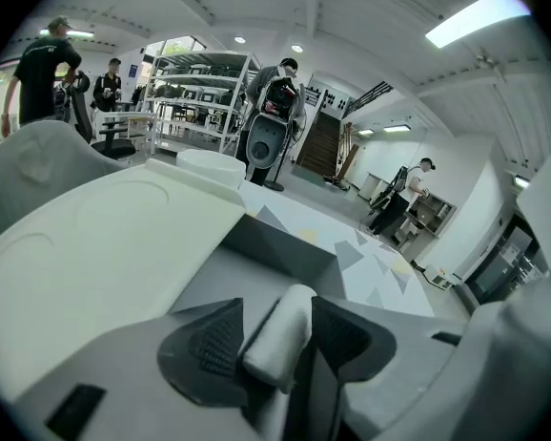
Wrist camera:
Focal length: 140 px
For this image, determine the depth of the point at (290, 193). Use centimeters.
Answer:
268.9 centimeters.
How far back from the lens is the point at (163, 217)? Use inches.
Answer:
4.0 inches.
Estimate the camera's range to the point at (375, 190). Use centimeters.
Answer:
381.7 centimeters.
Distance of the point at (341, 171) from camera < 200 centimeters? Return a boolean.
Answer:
False
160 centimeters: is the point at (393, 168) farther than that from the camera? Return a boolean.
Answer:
True
